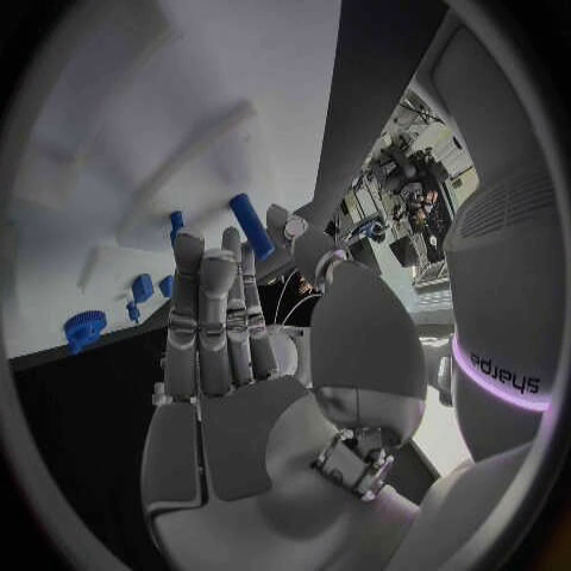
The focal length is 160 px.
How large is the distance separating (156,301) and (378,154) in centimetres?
242.1

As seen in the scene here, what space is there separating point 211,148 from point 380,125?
15.6 centimetres

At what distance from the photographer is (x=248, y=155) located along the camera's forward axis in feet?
0.29

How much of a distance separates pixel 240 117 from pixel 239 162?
0.03 metres

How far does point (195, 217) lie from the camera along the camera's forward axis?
0.367 ft

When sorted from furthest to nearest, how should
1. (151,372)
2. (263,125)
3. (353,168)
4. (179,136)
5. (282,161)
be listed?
1. (151,372)
2. (353,168)
3. (282,161)
4. (263,125)
5. (179,136)

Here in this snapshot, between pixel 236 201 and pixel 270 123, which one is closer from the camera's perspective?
pixel 270 123

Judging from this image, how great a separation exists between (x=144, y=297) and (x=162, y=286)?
1.50 inches

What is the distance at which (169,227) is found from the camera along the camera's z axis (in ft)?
0.34

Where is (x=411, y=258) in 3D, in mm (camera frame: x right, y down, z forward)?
(2422, -388, 2403)

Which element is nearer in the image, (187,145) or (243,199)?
(187,145)

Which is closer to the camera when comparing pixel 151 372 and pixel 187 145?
pixel 187 145

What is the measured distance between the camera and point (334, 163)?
0.15 m

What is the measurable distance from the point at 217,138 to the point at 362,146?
15.4 centimetres

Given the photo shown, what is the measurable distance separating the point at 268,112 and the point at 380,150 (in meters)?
2.33

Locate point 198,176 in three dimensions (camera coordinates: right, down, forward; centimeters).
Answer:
(-5.0, -5.2, 8.0)

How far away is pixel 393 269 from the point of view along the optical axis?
2851 millimetres

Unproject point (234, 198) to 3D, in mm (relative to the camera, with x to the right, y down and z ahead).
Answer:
(-37, -55, 117)

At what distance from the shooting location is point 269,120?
0.242ft

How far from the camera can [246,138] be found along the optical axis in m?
0.08

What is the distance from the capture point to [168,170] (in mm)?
65

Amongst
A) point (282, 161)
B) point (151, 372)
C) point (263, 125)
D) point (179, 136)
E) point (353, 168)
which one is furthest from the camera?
point (151, 372)

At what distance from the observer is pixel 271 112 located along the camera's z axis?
0.07m
